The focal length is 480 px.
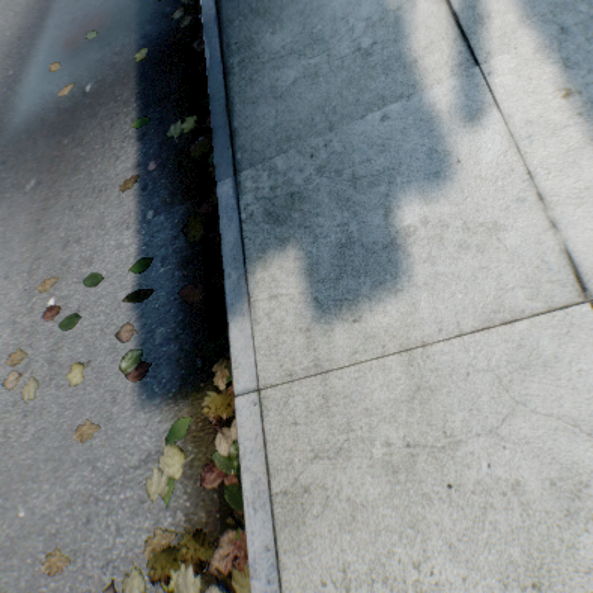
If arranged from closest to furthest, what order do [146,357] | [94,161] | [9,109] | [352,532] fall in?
[352,532] → [146,357] → [94,161] → [9,109]

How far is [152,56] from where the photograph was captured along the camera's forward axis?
12.0 ft

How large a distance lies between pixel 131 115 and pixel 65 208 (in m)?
0.87

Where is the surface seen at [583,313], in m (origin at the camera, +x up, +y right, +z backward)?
(-0.05, 0.99, -1.68)

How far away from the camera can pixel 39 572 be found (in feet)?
8.89

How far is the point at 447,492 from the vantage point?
1.74 meters

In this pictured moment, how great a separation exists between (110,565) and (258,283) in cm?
155

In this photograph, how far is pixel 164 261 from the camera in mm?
2947

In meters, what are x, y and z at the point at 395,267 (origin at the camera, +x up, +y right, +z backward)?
(0.13, 0.42, -2.04)

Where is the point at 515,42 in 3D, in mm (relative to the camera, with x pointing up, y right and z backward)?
(1154, 992, -2057)

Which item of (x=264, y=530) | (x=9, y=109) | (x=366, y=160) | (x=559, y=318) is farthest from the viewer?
(x=9, y=109)

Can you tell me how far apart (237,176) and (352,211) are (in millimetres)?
759

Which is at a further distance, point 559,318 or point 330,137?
point 330,137

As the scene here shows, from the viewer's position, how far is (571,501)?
1575 mm

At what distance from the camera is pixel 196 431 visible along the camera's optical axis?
8.23ft

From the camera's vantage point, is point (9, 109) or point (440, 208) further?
point (9, 109)

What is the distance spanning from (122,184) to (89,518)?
2050 millimetres

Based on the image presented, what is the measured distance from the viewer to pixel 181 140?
3206 millimetres

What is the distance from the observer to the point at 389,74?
2.32 m

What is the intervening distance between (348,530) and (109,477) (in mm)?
1439

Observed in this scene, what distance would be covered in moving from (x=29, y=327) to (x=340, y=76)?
8.67 feet

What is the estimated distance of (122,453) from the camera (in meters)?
2.68

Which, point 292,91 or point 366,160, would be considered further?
point 292,91
